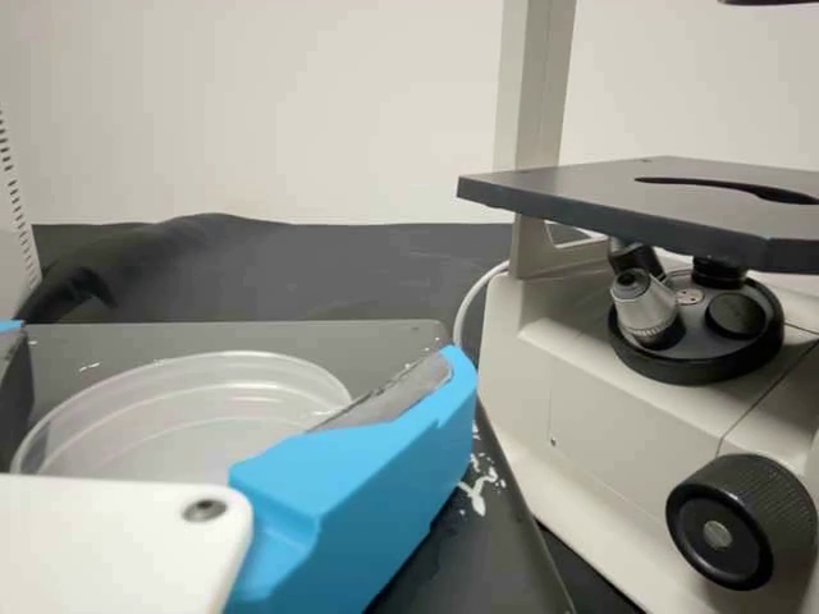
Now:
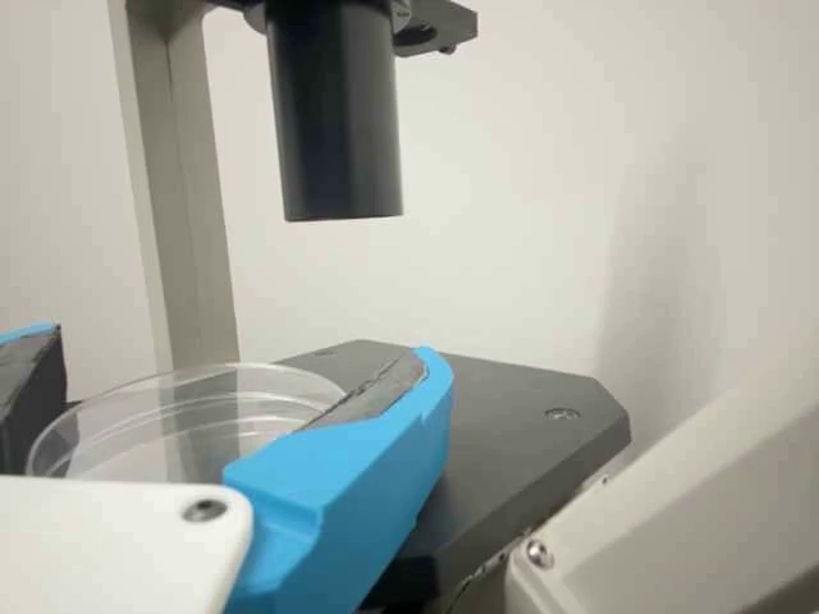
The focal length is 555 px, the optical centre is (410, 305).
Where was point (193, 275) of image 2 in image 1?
[537, 100]
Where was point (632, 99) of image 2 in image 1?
out of view
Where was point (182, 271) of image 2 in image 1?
[530, 95]
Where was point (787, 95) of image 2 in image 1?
out of view
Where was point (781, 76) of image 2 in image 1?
out of view
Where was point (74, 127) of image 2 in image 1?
out of view
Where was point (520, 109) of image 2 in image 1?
out of view
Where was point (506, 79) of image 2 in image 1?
out of view
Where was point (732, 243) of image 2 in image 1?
out of view
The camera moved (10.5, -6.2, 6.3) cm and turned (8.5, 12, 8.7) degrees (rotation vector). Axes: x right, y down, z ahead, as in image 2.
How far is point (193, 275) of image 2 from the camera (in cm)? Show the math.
Same point in image 1: (537, 100)
Lens distortion: small
Without the rotation = (537, 100) rotated by (-8.5, -12, -8.7) degrees = (392, 185)
Disparity in x = 392 − 193 = 199 px
Pixels from centre = 392 − 410 = -18 px
Depth = (focal length × move right − pixels from centre × move ahead) / disparity = (555 × 10.5 − (-18) × 6.3) / 199 = (5827.5 − (-113.4)) / 199 = 5940.9 / 199 = 29.9 cm
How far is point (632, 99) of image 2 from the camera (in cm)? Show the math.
Same point in image 1: out of view, so can't triangulate
Depth ≈ 38.0 cm
